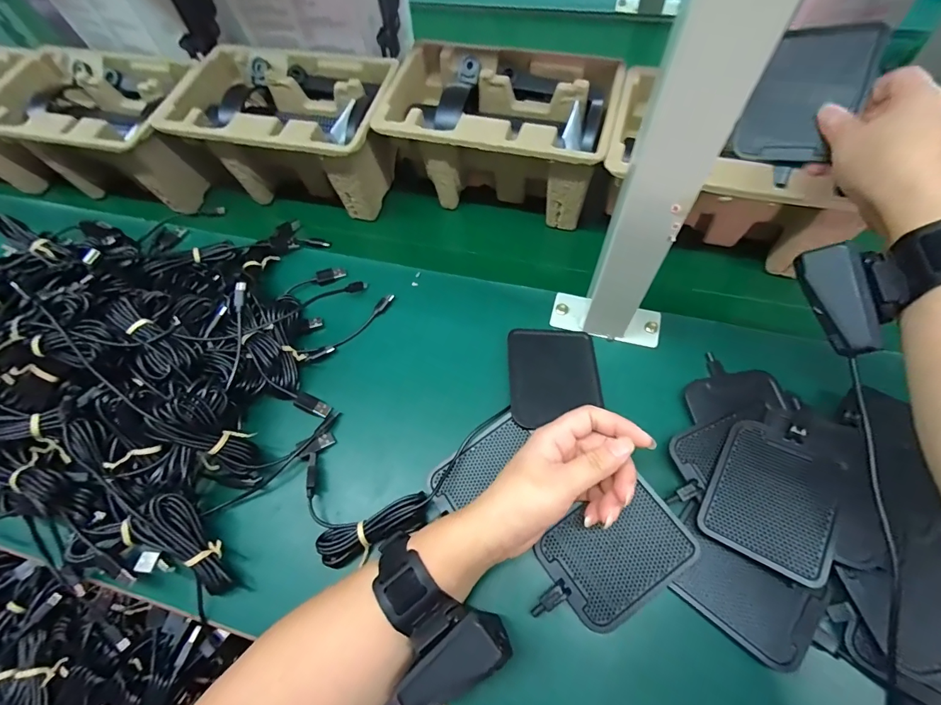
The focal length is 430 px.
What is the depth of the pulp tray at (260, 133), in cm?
48.9
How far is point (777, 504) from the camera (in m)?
0.31
